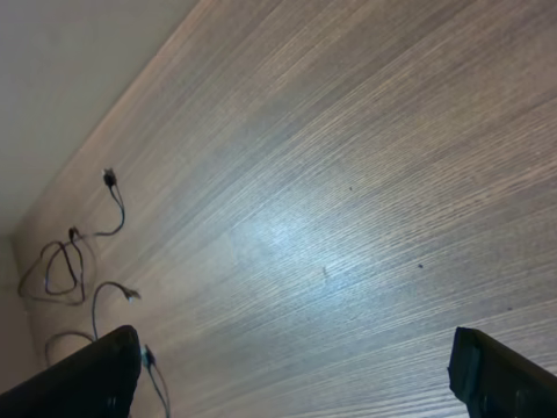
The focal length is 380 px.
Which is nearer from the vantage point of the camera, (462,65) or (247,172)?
(462,65)

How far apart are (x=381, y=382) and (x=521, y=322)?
13.9 cm

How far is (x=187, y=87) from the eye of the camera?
0.499 metres

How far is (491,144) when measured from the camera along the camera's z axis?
28.8cm

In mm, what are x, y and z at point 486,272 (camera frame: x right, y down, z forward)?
(168, 51, 293)

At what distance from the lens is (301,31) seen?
1.283ft

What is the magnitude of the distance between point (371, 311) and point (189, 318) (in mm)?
267

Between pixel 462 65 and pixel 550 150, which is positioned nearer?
pixel 550 150

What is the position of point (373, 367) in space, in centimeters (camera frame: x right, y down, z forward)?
(9.1, 15.2, 35.6)

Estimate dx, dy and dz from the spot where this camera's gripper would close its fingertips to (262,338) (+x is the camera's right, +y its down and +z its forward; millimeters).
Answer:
(-23, 115, 343)

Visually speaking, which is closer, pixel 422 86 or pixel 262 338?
pixel 422 86

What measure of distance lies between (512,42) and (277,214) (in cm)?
26.5

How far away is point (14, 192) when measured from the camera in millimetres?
724

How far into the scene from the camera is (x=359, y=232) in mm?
360

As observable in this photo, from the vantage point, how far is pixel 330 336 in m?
0.383

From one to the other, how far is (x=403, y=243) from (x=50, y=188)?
686 mm

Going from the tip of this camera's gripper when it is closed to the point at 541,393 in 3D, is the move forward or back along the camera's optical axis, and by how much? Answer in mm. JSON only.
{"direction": "back", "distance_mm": 34}

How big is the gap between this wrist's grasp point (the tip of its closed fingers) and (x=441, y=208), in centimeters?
25.8

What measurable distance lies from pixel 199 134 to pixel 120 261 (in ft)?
0.859

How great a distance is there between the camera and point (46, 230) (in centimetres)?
75.9

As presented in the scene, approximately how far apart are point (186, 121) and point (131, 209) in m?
0.175

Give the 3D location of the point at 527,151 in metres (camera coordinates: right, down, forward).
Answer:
(0.190, -0.044, 0.273)

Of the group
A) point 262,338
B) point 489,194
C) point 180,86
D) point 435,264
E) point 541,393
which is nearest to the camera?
point 541,393

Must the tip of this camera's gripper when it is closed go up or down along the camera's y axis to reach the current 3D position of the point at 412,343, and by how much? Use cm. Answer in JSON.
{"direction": "down", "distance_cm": 8.6}

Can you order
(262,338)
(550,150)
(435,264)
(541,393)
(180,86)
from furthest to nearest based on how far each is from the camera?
(180,86) → (262,338) → (435,264) → (550,150) → (541,393)

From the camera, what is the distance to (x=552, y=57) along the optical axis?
0.857ft

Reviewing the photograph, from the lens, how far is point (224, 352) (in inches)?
18.75
